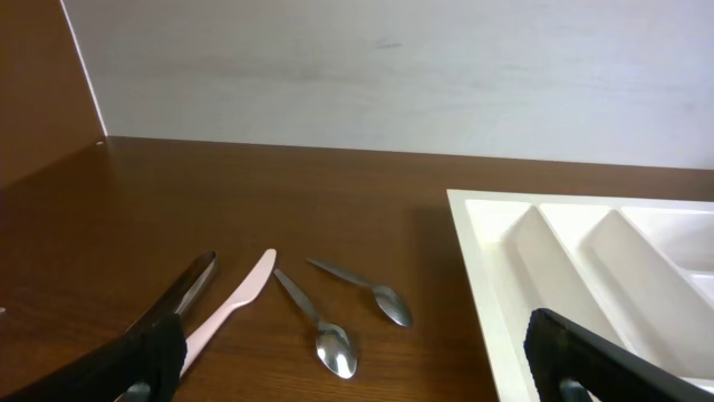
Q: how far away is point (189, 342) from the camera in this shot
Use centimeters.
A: About 28.4 centimeters.
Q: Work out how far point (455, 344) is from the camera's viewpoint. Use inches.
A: About 11.4 inches.
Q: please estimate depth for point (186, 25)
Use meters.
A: About 0.554 meters.
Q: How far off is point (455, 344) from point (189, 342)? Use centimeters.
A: About 21.2 centimeters.
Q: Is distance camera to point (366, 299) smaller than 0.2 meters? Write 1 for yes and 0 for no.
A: 0
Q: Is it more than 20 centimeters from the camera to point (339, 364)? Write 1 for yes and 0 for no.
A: 1
